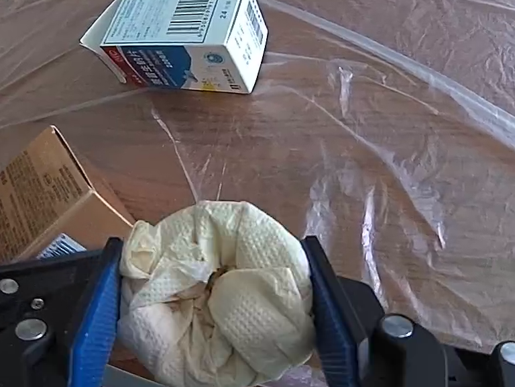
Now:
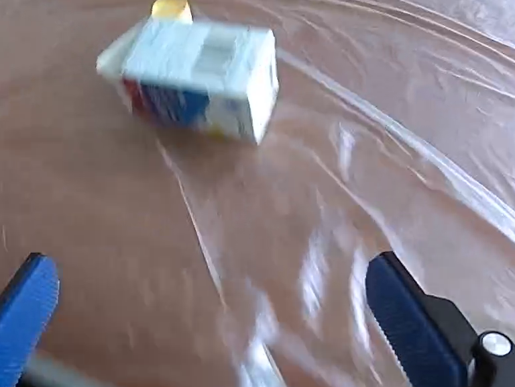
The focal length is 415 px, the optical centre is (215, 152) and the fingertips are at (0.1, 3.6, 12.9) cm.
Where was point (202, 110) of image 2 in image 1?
[188, 67]
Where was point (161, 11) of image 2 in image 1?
out of view
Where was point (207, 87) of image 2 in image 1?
[184, 42]
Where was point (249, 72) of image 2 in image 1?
[225, 20]
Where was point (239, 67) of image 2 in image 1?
[214, 17]
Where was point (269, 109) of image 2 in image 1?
[259, 57]
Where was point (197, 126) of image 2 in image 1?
[188, 86]
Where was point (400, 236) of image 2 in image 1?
[414, 174]
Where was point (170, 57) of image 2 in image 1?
[148, 20]
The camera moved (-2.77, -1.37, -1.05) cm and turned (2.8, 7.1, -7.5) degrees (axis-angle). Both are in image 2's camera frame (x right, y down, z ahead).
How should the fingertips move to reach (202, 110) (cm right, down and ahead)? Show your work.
Same point in image 1: (188, 67)
Lens distortion: small
Without the rotation = (188, 67) rotated by (-2.8, -7.1, 7.5) degrees = (146, 81)
Disparity in x = 146 - 202 = -56 px
Pixels from centre = 146 - 215 = -69 px
Depth = (focal length * move right - pixels from centre * move ahead) / disparity = (415 * (-2.77) - (-69) * (-1.05)) / (-56) = (-1149.55 - 72.45) / (-56) = -1222 / (-56) = 21.8 cm
Right of the camera = (x - centre x) * depth / focal length = (202 - 215) * 21.8 / 415 = -0.7 cm
Down from the camera = (y - centre y) * depth / focal length = (110 - 152) * 21.8 / 415 = -2.2 cm
Offset = (right, down, depth) - fingertips = (-0.7, -2.2, 21.8) - (0.1, 3.6, 12.9) = (-0.8, -5.8, 8.9) cm
Is that point where the fingertips would close? no
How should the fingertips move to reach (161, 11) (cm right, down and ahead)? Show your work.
Same point in image 1: out of view, so can't triangulate
Estimated depth: about 25.0 cm
Right of the camera: about -3.4 cm
Down from the camera: about -8.9 cm
Offset = (right, down, depth) - fingertips = (-3.4, -8.9, 25.0) - (0.1, 3.6, 12.9) = (-3.5, -12.5, 12.1) cm
Is that point where the fingertips would close? no
